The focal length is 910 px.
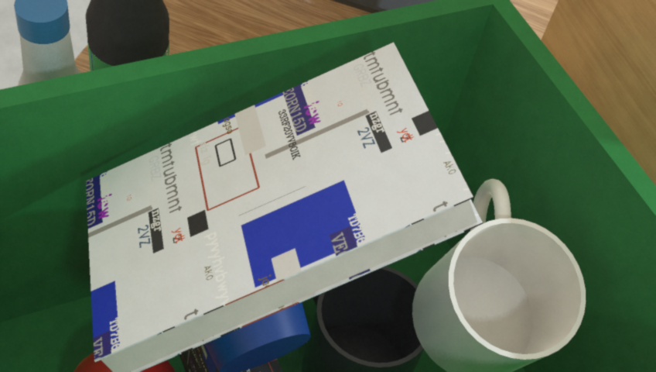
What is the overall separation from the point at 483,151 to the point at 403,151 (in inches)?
8.73

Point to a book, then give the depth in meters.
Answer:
[268, 211], 0.462 meters

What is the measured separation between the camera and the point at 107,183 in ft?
1.72

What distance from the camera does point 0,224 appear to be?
569mm

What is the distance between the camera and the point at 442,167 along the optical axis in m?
0.44

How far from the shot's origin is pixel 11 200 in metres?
0.56

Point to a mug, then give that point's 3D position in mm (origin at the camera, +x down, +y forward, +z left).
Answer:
[499, 294], at (72, 611, -115)

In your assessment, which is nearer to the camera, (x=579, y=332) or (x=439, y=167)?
(x=439, y=167)

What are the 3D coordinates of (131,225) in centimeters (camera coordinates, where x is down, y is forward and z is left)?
(2.1, 49.2, 10.6)

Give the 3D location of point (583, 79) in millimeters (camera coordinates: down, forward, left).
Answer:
(-87, 744, -208)

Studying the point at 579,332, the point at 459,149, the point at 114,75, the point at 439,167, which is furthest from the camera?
the point at 459,149

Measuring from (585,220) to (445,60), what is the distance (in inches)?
5.84

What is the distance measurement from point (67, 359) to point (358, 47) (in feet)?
0.98

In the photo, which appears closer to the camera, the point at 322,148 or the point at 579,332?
the point at 322,148

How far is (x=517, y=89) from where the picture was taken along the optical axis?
60.7 centimetres

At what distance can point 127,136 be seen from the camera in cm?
55.5

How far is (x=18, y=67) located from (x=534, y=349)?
1.45m

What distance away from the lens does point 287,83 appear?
22.88 inches

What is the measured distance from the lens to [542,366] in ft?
2.18
